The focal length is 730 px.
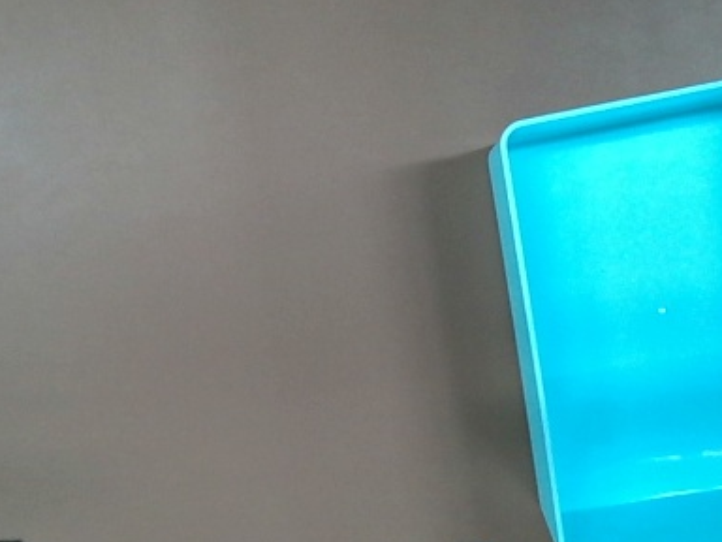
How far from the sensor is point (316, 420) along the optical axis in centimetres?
59.3

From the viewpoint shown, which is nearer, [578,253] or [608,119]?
[608,119]

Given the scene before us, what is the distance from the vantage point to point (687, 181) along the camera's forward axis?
575mm

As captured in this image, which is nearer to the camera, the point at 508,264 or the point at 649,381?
the point at 508,264

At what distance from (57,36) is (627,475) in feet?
1.878

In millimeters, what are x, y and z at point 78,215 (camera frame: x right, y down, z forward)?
(-229, -45, 571)

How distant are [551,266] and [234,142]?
266 mm

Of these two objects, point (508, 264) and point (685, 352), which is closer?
point (508, 264)

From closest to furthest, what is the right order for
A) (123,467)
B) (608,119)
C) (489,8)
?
(608,119)
(489,8)
(123,467)

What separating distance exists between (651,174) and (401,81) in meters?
0.202

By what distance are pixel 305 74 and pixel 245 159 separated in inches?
3.13

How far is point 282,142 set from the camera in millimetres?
568

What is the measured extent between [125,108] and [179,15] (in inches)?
3.24

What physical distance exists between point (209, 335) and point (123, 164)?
0.503 feet

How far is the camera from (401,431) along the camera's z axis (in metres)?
0.594

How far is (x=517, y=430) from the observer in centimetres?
59.6

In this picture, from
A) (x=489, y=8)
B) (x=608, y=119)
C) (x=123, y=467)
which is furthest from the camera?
(x=123, y=467)

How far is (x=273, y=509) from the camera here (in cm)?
60.1

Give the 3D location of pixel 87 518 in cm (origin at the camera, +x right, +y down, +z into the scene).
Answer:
(-23.5, 21.3, 60.0)

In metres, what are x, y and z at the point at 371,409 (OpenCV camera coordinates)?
(0.008, 0.113, 0.592)

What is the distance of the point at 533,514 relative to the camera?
604 millimetres

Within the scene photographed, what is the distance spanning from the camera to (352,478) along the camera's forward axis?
599mm

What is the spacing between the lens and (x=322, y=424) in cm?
59.3
